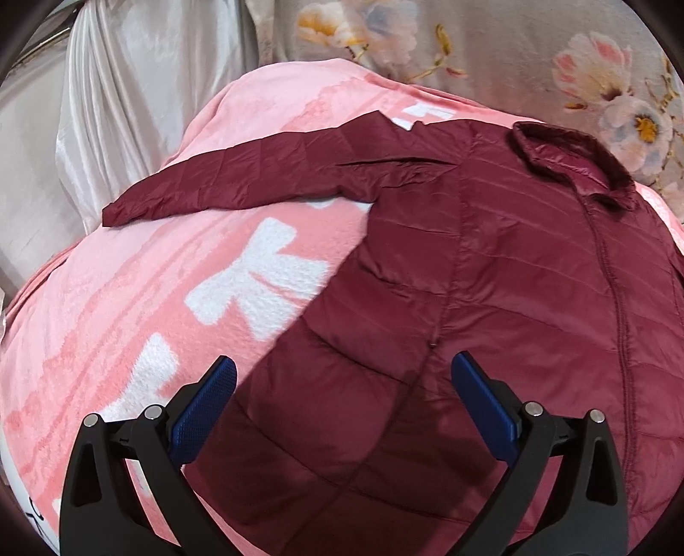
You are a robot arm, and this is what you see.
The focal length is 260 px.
Prompt: Give a pixel on a pink blanket, and its distance along the optical axis in millimeters.
Response: (128, 307), 183 millimeters

Prompt: Find the dark red quilted jacket. Give the pixel, then the depth in millimeters.
Response: (491, 274), 169 millimeters

